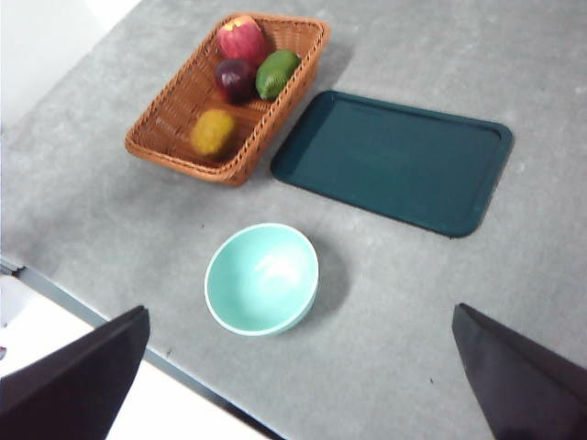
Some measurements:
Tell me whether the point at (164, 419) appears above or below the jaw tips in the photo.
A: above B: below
B
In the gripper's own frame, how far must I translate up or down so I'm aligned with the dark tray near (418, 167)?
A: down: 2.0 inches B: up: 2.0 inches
A
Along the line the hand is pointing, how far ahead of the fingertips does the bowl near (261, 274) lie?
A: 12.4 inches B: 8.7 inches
A
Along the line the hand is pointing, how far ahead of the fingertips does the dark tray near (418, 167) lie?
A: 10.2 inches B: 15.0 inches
B
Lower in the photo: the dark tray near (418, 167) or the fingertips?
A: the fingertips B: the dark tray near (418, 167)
A
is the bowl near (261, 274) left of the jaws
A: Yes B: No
A
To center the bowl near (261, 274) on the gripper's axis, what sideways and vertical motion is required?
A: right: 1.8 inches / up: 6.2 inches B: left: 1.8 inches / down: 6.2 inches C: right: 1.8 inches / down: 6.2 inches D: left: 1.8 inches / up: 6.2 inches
B
